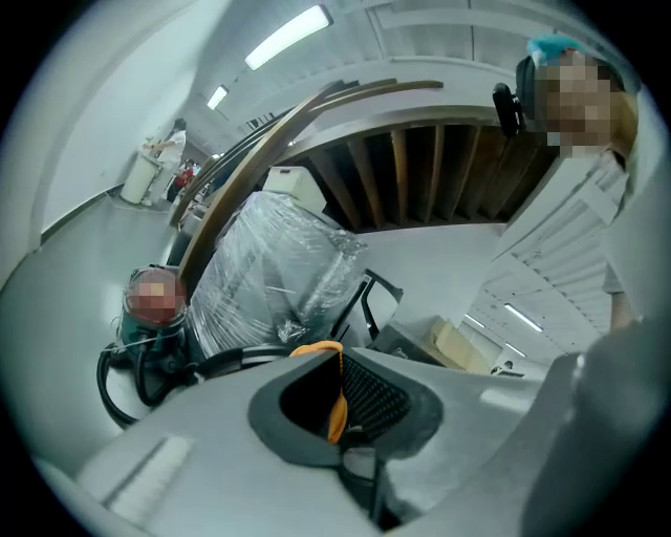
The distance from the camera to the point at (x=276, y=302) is 537 mm.
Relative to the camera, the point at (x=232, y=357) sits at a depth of 287 mm.
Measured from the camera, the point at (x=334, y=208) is 1618 mm away.
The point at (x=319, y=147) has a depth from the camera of 868 mm.
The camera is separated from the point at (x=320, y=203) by 929 mm.
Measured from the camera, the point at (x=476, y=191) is 1066 mm away.
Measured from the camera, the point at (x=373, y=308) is 1229 mm away.
